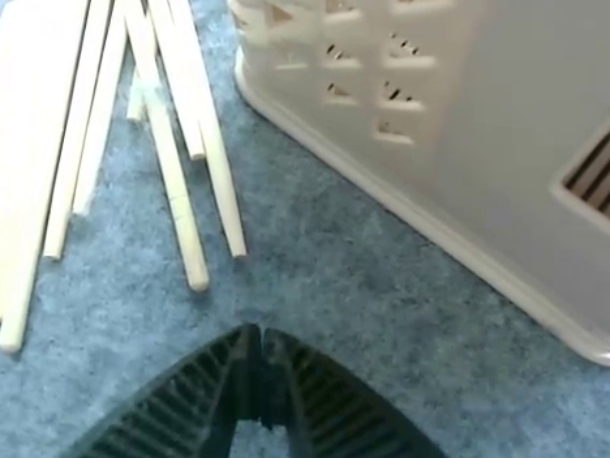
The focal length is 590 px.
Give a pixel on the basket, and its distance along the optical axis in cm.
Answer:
(479,86), 10.0 cm

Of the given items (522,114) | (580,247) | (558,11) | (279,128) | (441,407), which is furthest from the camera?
(279,128)

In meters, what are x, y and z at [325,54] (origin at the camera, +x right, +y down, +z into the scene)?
(0.004, -0.038, 0.128)

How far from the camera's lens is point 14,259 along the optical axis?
0.161 metres

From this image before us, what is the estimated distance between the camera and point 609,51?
2.93 inches

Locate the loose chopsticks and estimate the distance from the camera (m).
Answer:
(37,125), 0.174 m

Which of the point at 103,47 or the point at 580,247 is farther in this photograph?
the point at 103,47

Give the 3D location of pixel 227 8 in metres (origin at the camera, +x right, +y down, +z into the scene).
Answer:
(-0.025, -0.071, 0.190)

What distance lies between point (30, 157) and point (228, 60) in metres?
0.066

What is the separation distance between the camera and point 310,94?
0.494ft

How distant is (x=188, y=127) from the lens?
17.0cm

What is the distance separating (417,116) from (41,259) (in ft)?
0.363

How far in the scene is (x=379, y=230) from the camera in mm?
165

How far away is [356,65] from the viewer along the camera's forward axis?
122 mm

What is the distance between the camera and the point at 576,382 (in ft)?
0.497

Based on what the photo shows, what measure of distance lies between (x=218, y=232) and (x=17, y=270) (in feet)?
0.180

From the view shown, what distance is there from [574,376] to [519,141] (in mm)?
78

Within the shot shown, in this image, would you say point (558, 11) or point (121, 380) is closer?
point (558, 11)

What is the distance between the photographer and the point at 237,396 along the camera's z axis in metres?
0.116
